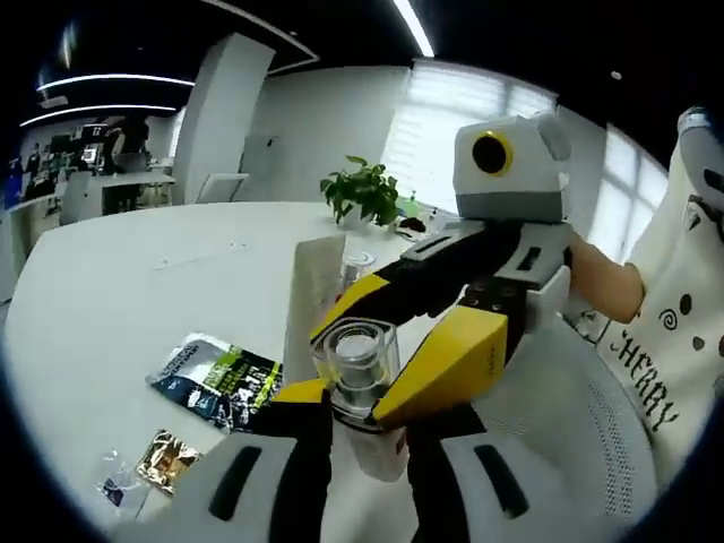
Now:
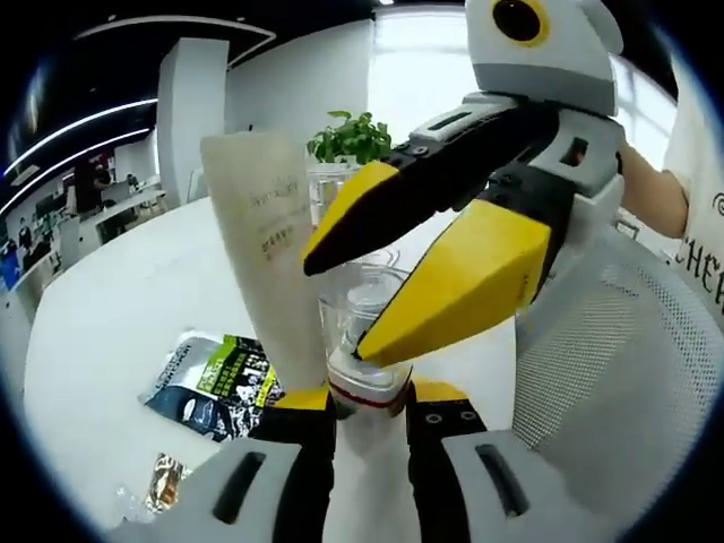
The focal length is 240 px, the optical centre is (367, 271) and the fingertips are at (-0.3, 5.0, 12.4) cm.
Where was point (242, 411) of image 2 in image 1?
[241, 407]
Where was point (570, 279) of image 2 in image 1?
[524, 352]
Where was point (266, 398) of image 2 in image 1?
[263, 401]
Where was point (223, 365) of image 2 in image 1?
[228, 370]
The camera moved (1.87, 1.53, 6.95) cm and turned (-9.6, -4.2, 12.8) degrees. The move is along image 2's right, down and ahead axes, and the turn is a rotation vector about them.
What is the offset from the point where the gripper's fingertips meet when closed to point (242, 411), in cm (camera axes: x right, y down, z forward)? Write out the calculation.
Same point in image 1: (241, 407)
Lens distortion: too large to triangulate
Depth ~ 14.9 cm
Right of the camera ~ -10.0 cm
Down from the camera ~ 11.2 cm
Offset = (right, down, depth) - fingertips = (-10.0, 11.2, 14.9) - (-0.3, 5.0, 12.4) = (-9.7, 6.2, 2.5) cm
Between the fingers? no
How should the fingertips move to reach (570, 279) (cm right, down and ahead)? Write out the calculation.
Same point in image 1: (524, 352)
Lens distortion: too large to triangulate
Depth ~ 19.6 cm
Right of the camera ~ 22.8 cm
Down from the camera ~ 1.0 cm
Offset = (right, down, depth) - fingertips = (22.8, 1.0, 19.6) - (-0.3, 5.0, 12.4) = (23.1, -4.0, 7.2) cm
Between the fingers? no
